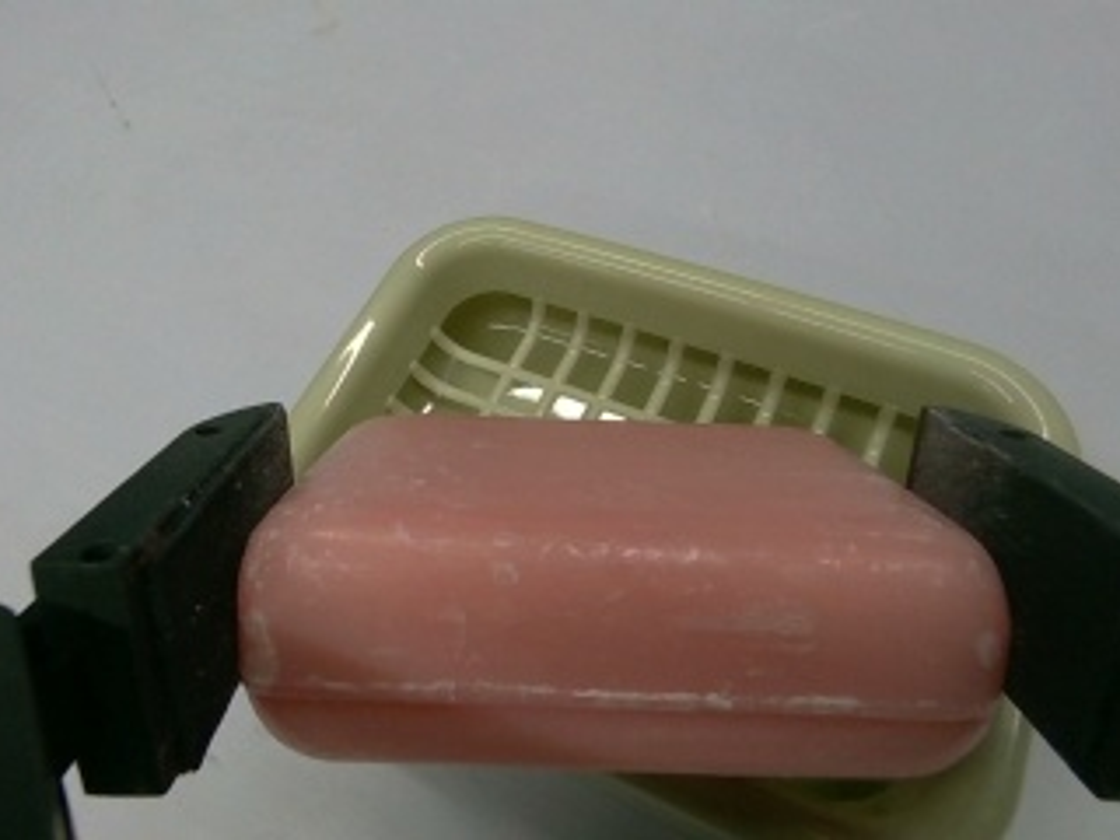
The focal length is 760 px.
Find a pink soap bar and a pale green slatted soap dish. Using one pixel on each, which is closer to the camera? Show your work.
Pink soap bar: at (600, 596), depth ≈ 6.8 cm
Pale green slatted soap dish: at (526, 323), depth ≈ 15.8 cm
Comparison: 6.8 < 15.8
Closer: pink soap bar
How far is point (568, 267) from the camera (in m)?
0.146
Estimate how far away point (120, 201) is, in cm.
22.2
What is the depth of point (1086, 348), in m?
0.155
